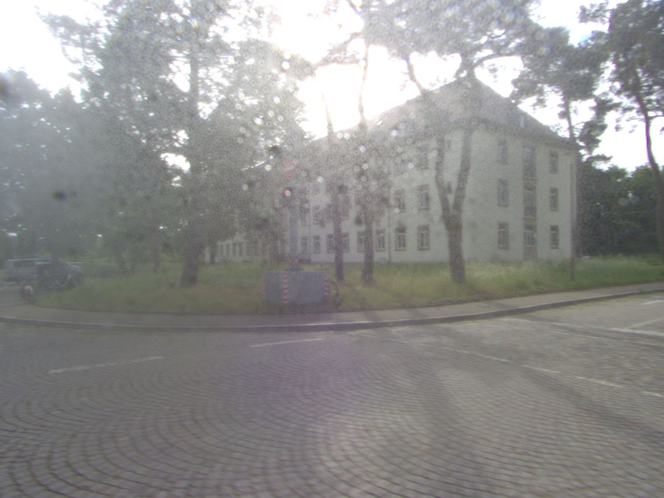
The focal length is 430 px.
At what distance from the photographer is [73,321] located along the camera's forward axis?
1067 cm

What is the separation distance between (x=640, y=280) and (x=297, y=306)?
1834cm

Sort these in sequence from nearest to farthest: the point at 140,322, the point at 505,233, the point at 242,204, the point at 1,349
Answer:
the point at 1,349
the point at 140,322
the point at 242,204
the point at 505,233

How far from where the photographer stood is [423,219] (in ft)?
128

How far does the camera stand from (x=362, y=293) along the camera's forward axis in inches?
579

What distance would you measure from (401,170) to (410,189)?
7.70 ft

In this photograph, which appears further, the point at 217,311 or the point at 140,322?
the point at 217,311

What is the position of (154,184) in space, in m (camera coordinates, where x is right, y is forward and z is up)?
(-5.82, 14.04, 2.04)

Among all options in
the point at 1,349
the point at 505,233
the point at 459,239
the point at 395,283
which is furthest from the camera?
the point at 505,233

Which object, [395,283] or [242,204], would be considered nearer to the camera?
[242,204]

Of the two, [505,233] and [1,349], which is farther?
[505,233]

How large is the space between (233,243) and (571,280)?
64.2 meters

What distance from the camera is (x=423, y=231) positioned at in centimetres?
4090

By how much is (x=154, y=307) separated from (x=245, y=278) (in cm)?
766

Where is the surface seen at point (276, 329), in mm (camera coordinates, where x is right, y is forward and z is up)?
(-1261, 9745, -1764)

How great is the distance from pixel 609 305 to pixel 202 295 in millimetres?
13232

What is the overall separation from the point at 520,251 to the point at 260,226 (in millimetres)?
28830

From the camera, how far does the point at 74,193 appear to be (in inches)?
479

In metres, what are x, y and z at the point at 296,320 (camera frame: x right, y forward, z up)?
(-0.89, 10.55, -1.69)

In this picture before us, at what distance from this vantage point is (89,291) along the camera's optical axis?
600 inches

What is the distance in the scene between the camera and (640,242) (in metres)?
78.4

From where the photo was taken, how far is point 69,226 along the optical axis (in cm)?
2959

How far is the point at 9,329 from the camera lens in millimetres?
9891
